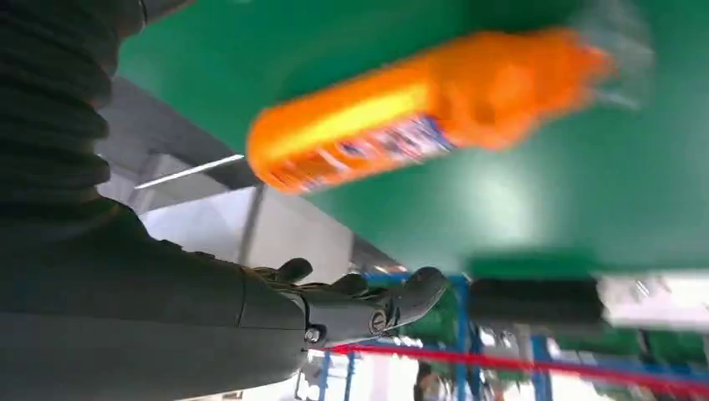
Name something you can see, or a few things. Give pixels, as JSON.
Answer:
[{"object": "bottle", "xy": [419, 109]}]

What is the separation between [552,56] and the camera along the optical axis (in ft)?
0.613
